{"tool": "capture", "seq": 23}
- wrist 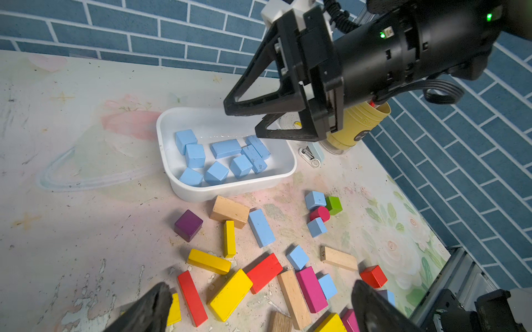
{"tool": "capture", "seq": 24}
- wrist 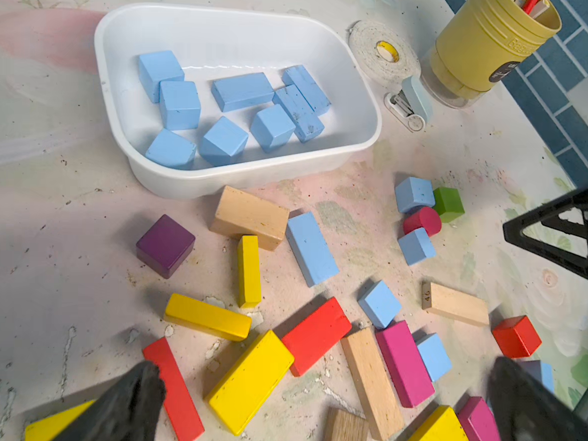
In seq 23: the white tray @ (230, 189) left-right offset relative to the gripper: Left by 5.0cm.
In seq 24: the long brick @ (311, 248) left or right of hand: Left.
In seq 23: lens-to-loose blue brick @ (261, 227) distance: 32.7cm.
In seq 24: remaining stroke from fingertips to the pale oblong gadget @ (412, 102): 36.8cm.
